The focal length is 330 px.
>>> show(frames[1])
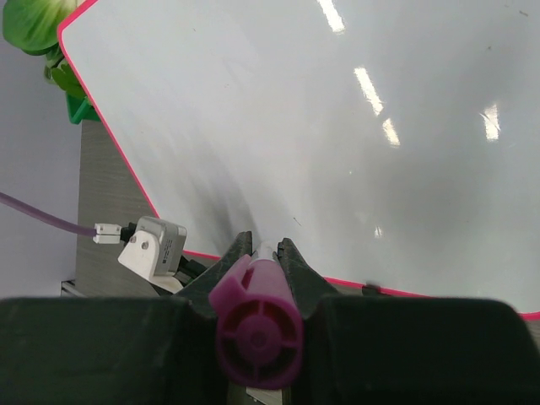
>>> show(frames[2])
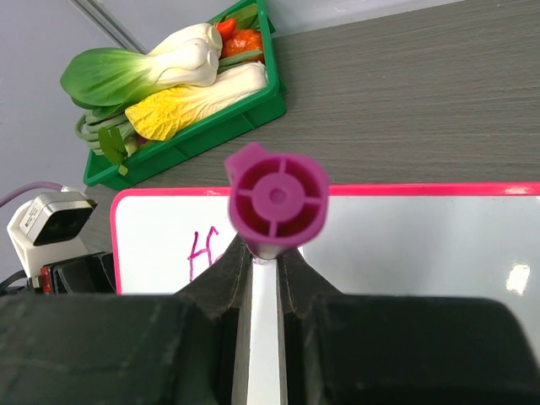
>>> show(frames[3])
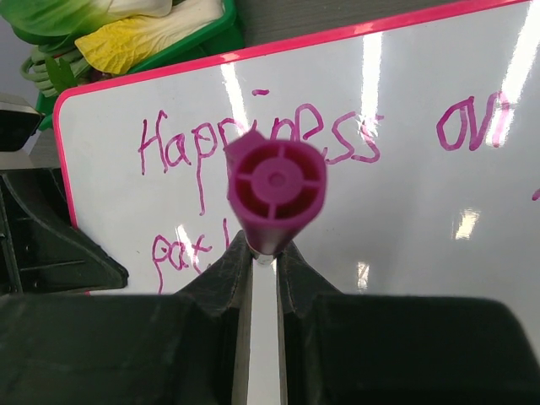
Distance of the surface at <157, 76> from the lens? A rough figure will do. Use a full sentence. The distance from the camera to the surface at <157, 76> is 0.21 m.
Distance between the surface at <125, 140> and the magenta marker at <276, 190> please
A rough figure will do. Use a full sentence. The distance of the surface at <125, 140> from the magenta marker at <276, 190> is about 0.21 m.
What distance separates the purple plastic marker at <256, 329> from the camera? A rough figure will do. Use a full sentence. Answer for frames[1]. The photo places the purple plastic marker at <256, 329> at a depth of 0.06 m.
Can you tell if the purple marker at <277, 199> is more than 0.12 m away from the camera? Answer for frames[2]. No
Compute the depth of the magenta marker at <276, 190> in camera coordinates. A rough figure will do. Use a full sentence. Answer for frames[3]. Measured from the camera, the magenta marker at <276, 190> is 0.05 m away.
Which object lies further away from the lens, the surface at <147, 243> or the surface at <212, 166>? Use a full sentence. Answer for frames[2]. Of the two, the surface at <147, 243> and the surface at <212, 166>, the farther is the surface at <212, 166>.
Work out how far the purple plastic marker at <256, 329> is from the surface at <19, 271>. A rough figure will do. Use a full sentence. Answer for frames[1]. A string stretched from the purple plastic marker at <256, 329> to the surface at <19, 271> would measure 0.89 m.
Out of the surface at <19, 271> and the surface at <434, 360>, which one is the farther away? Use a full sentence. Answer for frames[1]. Between the surface at <19, 271> and the surface at <434, 360>, the one lying at greater depth is the surface at <19, 271>.
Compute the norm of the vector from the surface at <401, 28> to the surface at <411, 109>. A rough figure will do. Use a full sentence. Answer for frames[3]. Between the surface at <401, 28> and the surface at <411, 109>, the distance is 0.04 m.
